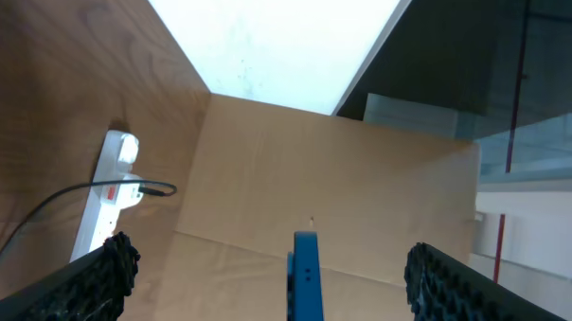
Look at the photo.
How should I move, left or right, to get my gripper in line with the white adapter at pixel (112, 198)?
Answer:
Left.
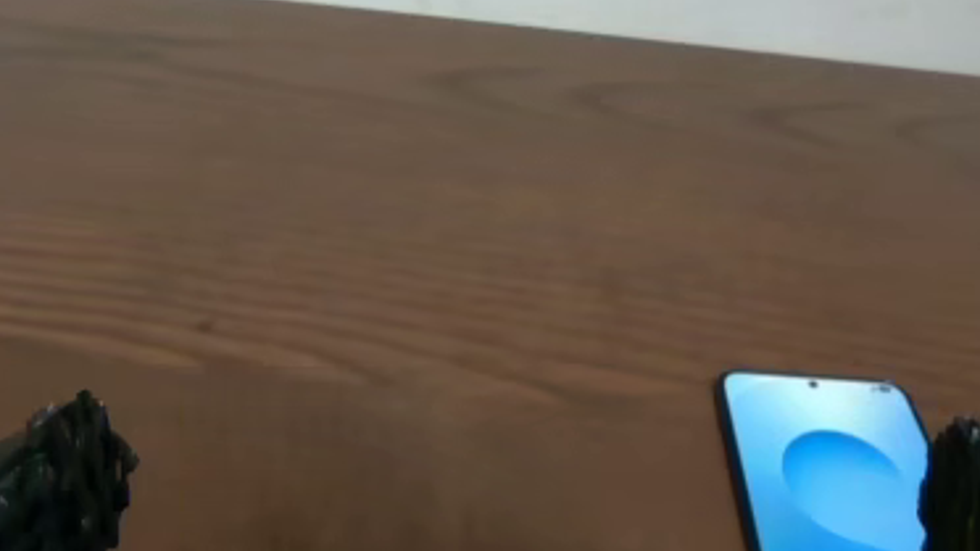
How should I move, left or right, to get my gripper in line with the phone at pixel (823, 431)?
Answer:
Right.
